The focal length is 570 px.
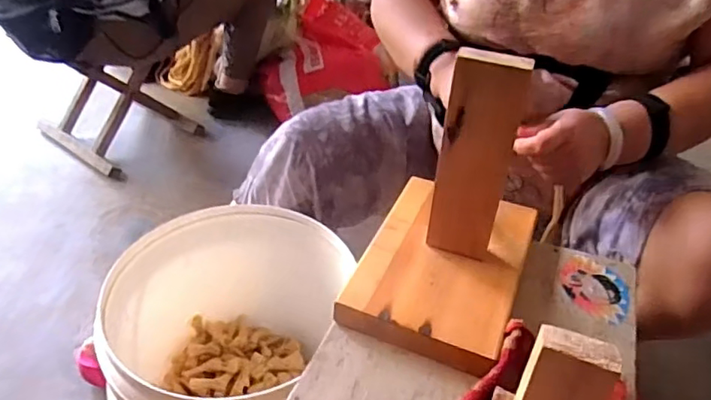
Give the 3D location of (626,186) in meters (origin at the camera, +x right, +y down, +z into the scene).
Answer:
(0.349, -0.017, 0.732)

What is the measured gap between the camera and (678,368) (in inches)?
39.71

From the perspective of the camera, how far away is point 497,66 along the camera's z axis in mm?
429

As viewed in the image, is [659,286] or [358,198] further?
[358,198]

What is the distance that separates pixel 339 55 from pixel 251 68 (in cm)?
26.2

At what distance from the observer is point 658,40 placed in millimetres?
678

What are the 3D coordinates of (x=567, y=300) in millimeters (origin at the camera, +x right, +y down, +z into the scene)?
(199, 94, 533)

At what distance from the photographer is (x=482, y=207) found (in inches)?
19.49

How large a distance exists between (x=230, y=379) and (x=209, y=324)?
10.3 cm

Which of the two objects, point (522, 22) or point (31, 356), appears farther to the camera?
point (31, 356)

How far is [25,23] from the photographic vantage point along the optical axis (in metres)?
1.161

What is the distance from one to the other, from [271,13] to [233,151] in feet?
1.273

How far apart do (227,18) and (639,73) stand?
1.030 meters

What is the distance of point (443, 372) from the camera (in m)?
0.464

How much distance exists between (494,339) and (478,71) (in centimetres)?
21.3

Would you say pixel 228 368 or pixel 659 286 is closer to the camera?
pixel 659 286

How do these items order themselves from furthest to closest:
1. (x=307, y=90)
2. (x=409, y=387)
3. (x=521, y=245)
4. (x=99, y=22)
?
1. (x=307, y=90)
2. (x=99, y=22)
3. (x=521, y=245)
4. (x=409, y=387)

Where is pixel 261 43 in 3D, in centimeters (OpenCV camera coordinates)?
(-25.3, -42.0, 152.3)

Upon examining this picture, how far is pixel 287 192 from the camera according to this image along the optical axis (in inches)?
32.94

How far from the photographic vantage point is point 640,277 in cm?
65.9

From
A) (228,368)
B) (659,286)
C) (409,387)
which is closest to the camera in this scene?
(409,387)

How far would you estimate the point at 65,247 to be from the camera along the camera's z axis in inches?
47.09

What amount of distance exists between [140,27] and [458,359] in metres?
1.040
